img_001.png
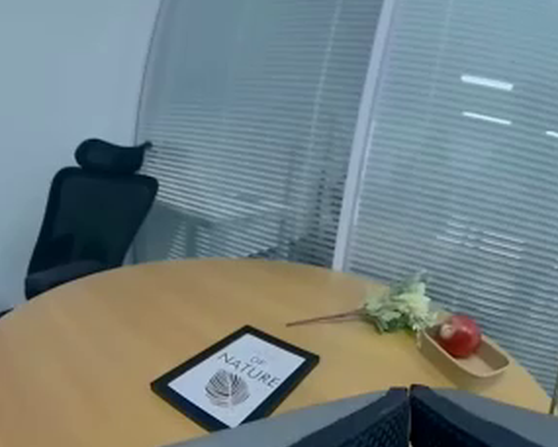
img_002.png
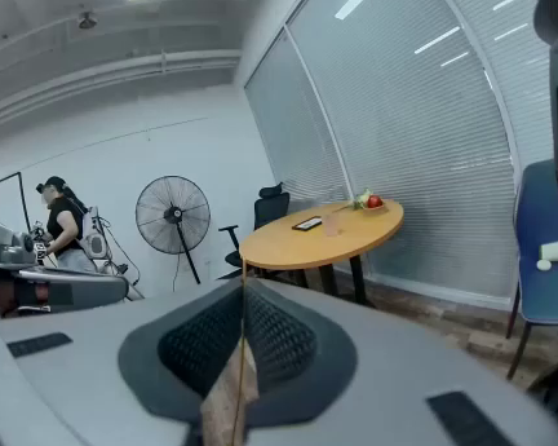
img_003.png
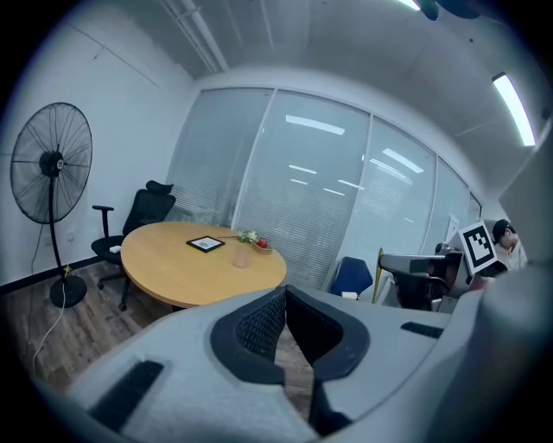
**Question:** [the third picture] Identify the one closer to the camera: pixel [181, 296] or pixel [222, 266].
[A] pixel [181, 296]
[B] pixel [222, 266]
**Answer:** A

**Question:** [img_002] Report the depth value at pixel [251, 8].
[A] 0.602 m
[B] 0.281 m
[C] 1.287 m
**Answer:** C

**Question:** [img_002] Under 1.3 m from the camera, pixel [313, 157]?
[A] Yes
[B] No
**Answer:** B

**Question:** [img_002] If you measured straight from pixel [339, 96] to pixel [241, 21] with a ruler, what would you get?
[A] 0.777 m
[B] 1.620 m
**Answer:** B

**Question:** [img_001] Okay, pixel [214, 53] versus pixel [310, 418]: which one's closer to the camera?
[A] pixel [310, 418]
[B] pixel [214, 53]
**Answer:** A

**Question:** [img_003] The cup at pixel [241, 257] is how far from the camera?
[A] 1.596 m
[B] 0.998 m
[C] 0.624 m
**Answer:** C

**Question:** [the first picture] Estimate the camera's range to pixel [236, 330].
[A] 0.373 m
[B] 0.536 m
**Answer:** B

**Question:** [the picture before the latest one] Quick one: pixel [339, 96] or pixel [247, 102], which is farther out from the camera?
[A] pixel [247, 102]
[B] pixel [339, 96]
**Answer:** A

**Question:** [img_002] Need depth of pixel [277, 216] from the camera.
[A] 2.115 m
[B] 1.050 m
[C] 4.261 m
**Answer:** A

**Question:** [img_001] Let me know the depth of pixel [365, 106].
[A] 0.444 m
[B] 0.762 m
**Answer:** B

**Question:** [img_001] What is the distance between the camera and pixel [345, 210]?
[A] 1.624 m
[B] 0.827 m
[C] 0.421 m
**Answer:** B

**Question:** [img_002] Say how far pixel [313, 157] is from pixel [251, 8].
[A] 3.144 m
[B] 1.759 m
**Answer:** B

